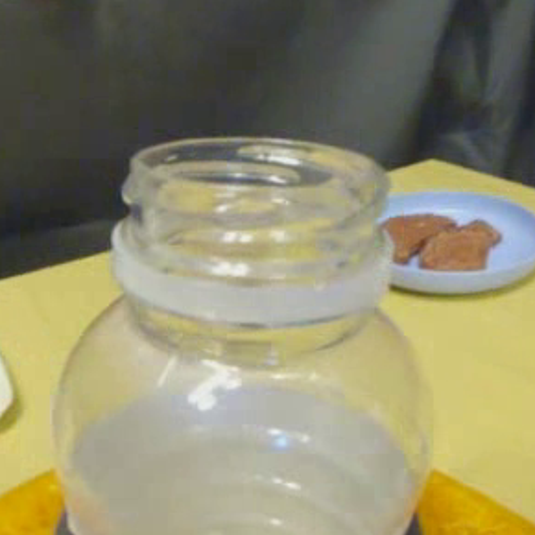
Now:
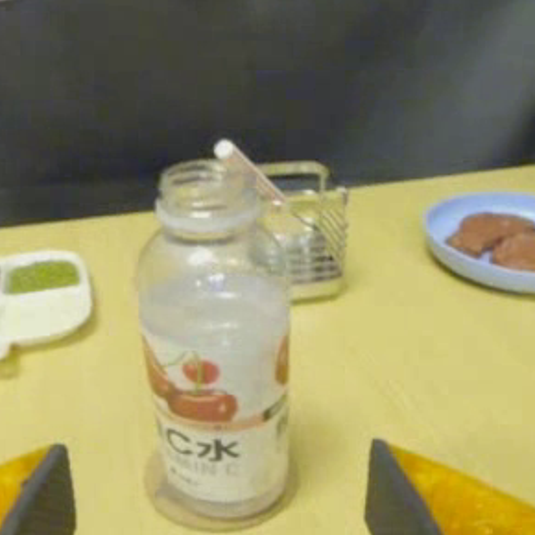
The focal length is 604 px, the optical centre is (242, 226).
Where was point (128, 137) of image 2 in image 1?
[3, 190]
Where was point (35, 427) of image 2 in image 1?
out of view
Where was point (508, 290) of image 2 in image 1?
[447, 293]
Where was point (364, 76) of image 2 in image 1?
[243, 94]
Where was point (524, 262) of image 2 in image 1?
[455, 262]
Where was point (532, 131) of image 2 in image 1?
[418, 127]
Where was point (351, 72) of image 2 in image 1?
[229, 91]
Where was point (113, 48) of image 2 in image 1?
out of view
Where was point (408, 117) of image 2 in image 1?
[293, 130]
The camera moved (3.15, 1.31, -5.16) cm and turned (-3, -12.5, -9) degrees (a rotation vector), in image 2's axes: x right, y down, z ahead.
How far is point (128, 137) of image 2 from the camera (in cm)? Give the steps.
Same point in image 1: (3, 190)
Lens distortion: too large to triangulate
Estimated depth ≈ 73.9 cm
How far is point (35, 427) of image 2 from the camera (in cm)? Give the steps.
Same point in image 1: out of view, so can't triangulate
Estimated depth ≈ 34.1 cm
